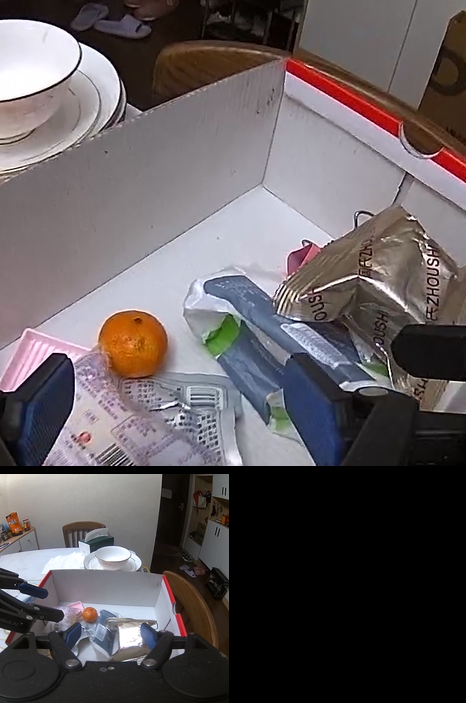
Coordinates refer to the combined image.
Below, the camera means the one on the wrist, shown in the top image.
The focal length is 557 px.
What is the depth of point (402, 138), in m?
0.305
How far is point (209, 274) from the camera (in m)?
0.352
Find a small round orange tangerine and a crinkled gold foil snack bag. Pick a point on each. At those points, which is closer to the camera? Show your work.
Small round orange tangerine: pixel (132, 343), depth ≈ 27.8 cm
Crinkled gold foil snack bag: pixel (379, 280), depth ≈ 24.0 cm
Depths: 24.0 < 27.8
Closer to the camera: crinkled gold foil snack bag
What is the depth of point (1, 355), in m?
0.294
